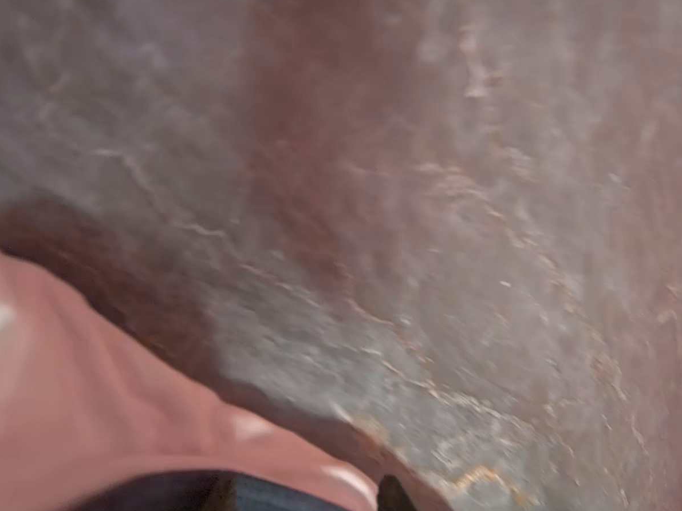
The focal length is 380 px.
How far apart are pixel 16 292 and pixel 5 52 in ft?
0.140

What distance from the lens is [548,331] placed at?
205 mm

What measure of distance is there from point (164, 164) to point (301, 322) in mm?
57

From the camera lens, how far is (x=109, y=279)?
0.085 meters

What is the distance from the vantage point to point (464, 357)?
6.61 inches

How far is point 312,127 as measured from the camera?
0.109 metres

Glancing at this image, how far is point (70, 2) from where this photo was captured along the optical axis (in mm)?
74

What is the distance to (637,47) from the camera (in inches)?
7.87

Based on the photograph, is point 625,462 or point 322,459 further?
point 625,462

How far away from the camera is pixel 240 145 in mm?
98

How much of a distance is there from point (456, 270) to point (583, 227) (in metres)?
0.091

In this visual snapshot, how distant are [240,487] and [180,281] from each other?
60 millimetres

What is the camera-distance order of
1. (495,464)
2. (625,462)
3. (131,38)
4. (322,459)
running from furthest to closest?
(625,462) → (495,464) → (322,459) → (131,38)

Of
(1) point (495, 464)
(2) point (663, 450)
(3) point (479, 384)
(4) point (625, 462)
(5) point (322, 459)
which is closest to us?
(5) point (322, 459)

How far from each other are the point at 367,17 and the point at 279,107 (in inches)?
1.44

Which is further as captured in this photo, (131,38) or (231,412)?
(231,412)

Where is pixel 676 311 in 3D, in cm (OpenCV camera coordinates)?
(24.4, 3.9, 30.5)

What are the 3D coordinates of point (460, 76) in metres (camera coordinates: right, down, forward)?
(0.039, -0.056, 0.138)

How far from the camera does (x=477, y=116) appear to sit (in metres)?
0.146

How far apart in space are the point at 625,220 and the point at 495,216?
0.114 meters

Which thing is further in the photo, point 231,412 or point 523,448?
point 523,448

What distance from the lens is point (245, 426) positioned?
109mm

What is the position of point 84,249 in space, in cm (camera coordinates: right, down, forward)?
(-5.7, -0.1, 8.1)
